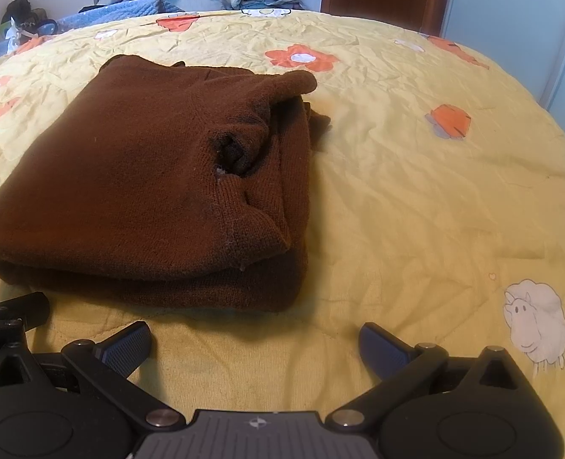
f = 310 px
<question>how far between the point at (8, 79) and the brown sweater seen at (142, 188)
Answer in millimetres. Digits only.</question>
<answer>573</answer>
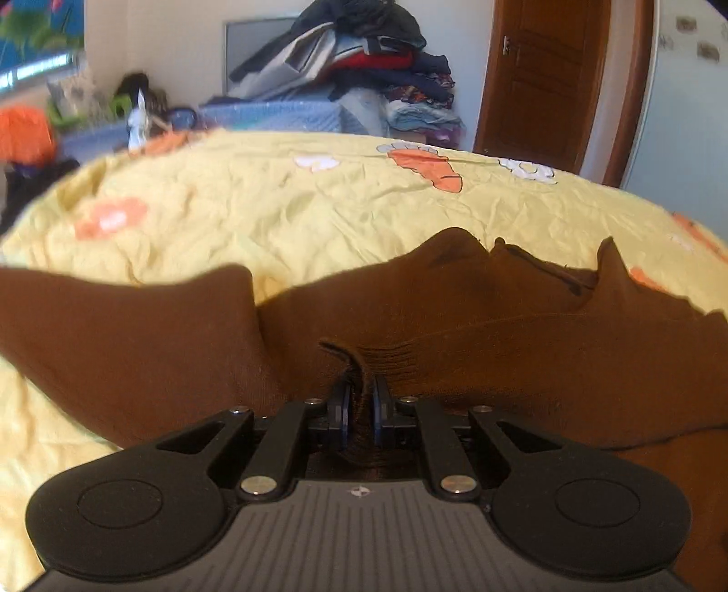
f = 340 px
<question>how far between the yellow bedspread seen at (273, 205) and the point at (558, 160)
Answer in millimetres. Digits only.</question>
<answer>2652</answer>
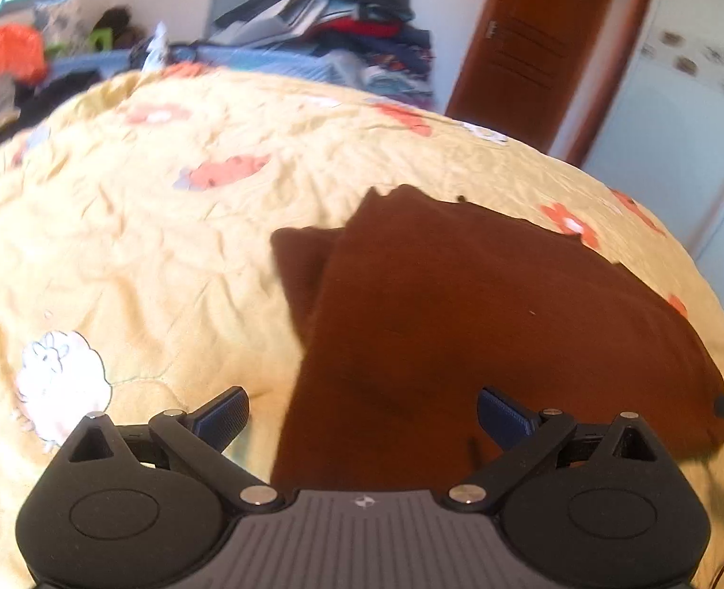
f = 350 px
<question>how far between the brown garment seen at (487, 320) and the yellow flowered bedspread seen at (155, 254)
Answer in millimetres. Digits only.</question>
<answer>216</answer>
